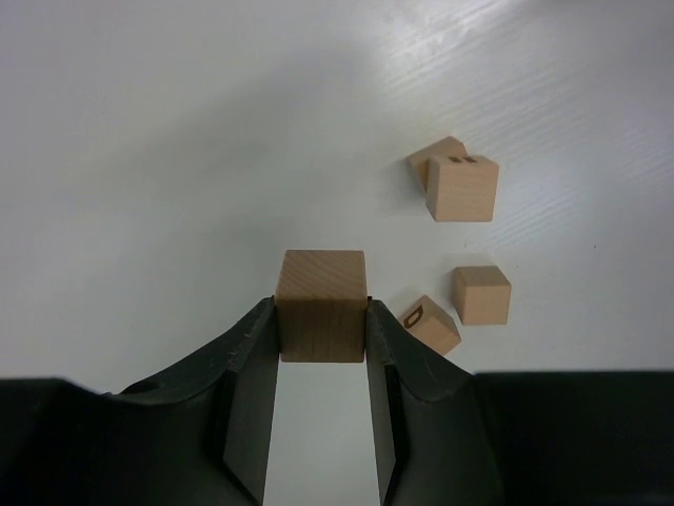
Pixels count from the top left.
Is the placed block at (321,290) less broad than 4 centimetres?

Yes

Which horizontal direction in the frame leads the placed block at (321,290) to the small light-tan plain wooden cube at (424,320)?

Right

Horizontally in the photo, is the path from the plain tan cube at (480,289) to the placed block at (321,290) to the right or to the left?

Left

Would the plain tan cube at (480,289) turn out too wide for fingers spreading to 5 centimetres?

No

